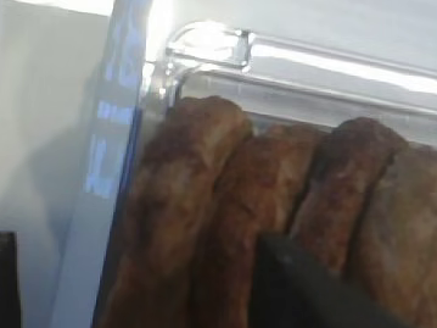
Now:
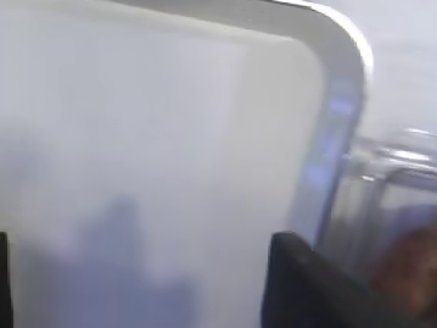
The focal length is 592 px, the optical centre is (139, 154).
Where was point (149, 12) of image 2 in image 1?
out of view
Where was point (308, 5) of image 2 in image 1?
out of view
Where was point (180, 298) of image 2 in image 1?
out of view
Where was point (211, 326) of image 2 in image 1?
out of view
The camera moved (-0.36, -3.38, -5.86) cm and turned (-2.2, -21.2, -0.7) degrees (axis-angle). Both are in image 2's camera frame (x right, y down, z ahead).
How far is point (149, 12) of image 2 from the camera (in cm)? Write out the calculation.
Match in image 1: out of view, so can't triangulate
Depth ≈ 23.8 cm
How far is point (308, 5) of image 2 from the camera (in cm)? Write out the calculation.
Match in image 1: out of view, so can't triangulate
Depth ≈ 20.7 cm
